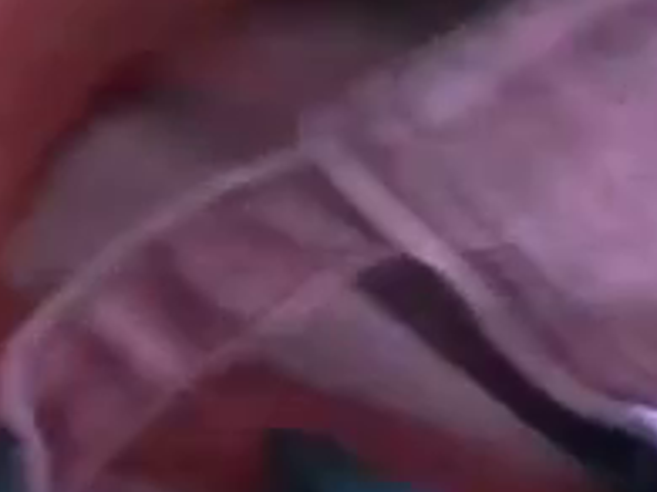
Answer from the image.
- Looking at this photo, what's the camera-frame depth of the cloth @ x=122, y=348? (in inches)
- 4.1 inches.
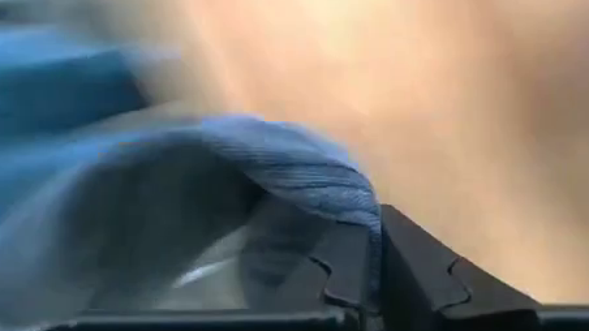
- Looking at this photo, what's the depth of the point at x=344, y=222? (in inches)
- 3.6 inches.
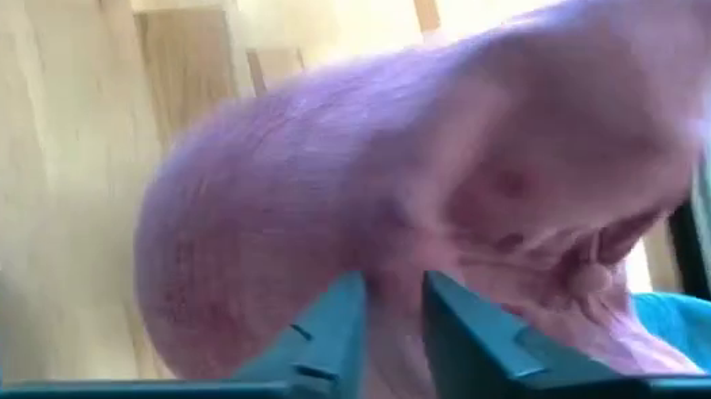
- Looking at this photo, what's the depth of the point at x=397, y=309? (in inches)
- 4.0 inches.
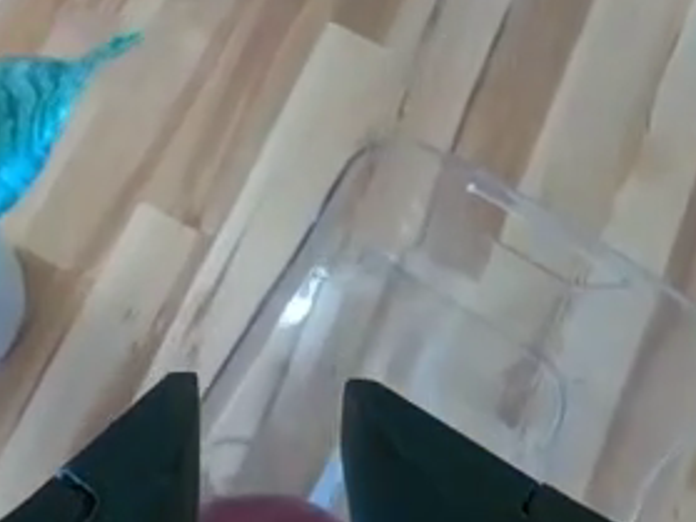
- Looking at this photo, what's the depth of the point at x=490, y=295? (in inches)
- 17.2 inches.
